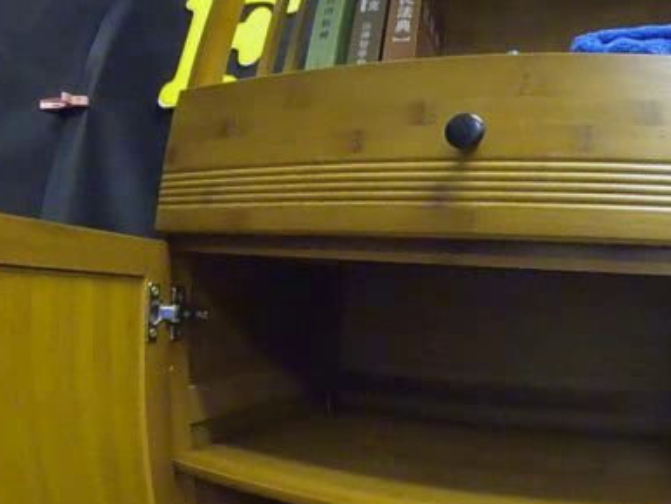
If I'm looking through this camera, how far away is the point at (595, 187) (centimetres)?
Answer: approx. 30.1 cm
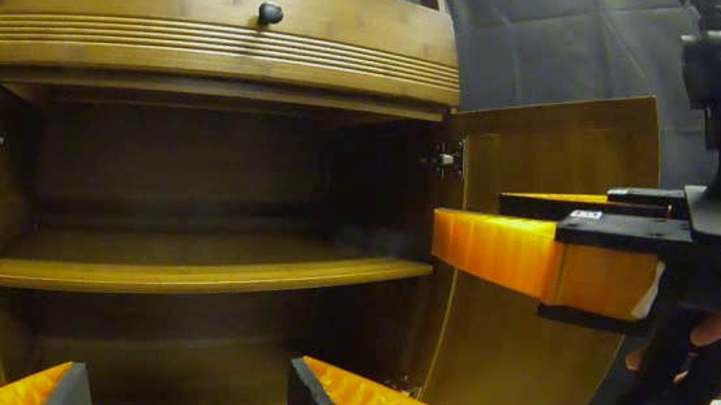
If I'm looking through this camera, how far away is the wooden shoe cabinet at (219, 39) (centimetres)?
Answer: approx. 36.1 cm
